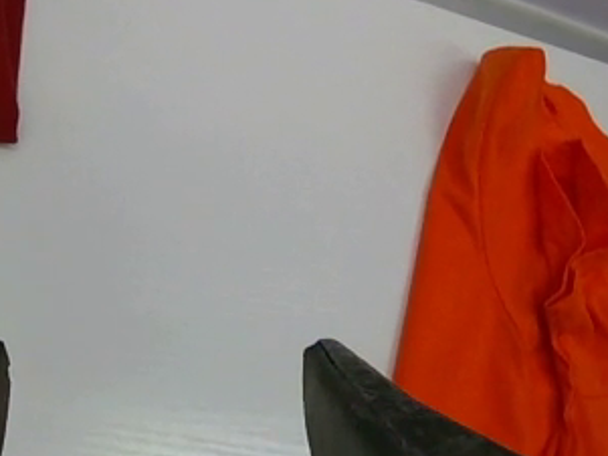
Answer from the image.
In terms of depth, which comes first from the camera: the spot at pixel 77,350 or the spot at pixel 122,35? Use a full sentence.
Of the spot at pixel 77,350 and the spot at pixel 122,35, nearest the camera position is the spot at pixel 77,350.

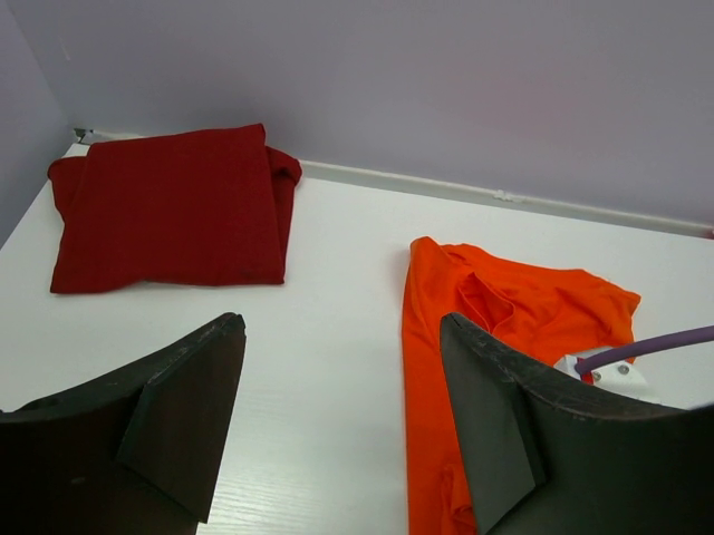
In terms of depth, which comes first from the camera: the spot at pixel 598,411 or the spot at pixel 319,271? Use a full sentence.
Of the spot at pixel 598,411 and the spot at pixel 319,271, nearest the camera position is the spot at pixel 598,411.

